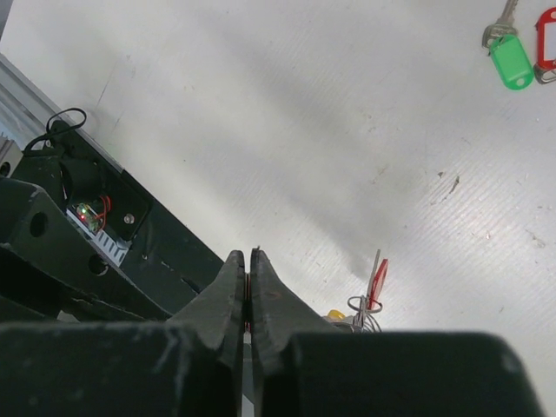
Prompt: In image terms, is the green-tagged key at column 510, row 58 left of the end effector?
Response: No

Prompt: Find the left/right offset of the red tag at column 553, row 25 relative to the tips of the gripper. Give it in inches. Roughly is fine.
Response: 10 in right

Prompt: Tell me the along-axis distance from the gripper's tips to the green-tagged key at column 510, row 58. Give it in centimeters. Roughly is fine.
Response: 22 cm

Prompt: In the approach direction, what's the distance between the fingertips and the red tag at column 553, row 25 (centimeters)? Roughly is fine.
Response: 23 cm

